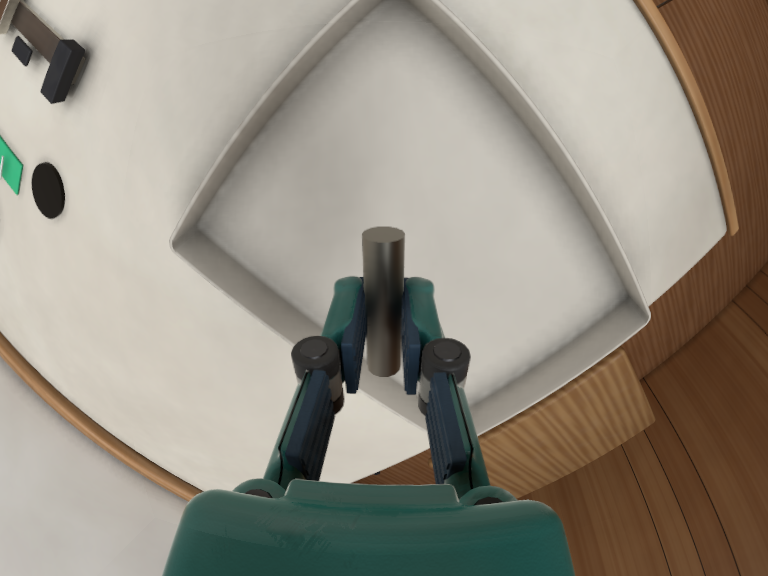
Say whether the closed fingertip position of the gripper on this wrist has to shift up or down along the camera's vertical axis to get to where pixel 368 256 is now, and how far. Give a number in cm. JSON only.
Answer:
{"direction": "up", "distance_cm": 2.5}

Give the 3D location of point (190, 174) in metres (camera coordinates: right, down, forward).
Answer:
(-0.168, -0.099, 0.251)

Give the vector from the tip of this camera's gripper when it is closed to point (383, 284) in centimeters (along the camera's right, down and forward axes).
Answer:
(0.0, -1.5, -1.0)

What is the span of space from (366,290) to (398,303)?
0.014 m

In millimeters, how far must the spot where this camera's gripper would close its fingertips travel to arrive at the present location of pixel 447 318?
191

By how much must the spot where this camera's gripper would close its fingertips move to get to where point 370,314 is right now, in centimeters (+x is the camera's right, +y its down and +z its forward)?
(-0.5, -0.3, 0.0)

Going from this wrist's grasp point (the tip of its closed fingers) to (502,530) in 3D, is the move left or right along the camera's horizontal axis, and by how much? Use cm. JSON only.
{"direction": "right", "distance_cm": 1.9}

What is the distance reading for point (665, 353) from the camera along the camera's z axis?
133.9 cm

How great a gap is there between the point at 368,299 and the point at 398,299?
0.012 meters

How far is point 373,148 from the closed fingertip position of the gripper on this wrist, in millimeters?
156

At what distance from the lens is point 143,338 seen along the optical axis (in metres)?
0.354

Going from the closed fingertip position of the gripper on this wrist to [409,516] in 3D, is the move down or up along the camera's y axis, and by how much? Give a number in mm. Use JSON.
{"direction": "down", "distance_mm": 25}

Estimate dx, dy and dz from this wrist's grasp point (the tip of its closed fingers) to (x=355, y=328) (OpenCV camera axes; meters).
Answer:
(-0.009, 0.000, -0.023)

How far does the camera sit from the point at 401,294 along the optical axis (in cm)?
13.3

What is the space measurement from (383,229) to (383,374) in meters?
0.066

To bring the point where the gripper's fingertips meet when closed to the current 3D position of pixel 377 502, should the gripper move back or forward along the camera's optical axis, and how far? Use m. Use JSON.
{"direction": "back", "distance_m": 0.083}

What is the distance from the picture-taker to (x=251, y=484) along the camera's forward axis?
0.062m

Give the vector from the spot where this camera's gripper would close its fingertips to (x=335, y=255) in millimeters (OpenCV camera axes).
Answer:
(-41, -41, 150)

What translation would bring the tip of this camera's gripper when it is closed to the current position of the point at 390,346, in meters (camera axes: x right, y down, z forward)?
(0.003, 0.012, 0.007)

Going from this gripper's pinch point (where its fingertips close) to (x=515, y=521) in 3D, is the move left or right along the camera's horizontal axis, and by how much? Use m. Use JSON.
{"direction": "right", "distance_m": 0.022}
